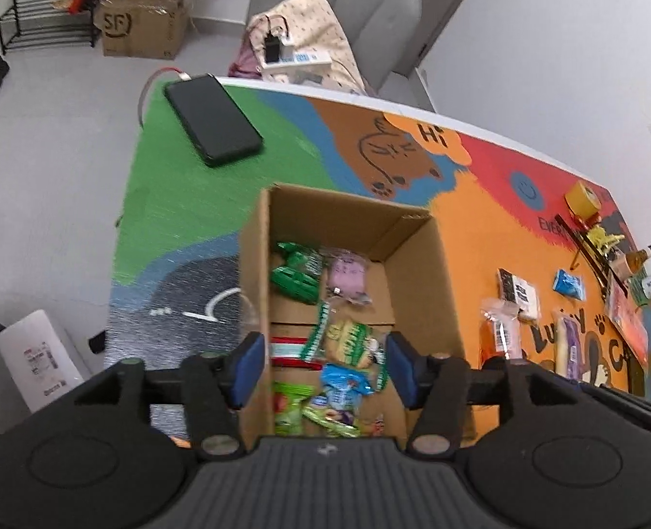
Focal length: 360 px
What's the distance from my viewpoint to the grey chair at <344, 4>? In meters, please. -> 0.849m or so.
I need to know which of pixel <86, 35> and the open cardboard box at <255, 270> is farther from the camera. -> Pixel <86, 35> sits farther back.
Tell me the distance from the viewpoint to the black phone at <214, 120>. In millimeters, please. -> Around 398mm.
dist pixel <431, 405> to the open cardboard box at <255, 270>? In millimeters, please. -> 198mm
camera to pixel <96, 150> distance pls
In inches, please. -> Roughly 44.0in from the viewpoint.
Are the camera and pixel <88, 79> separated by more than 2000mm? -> no
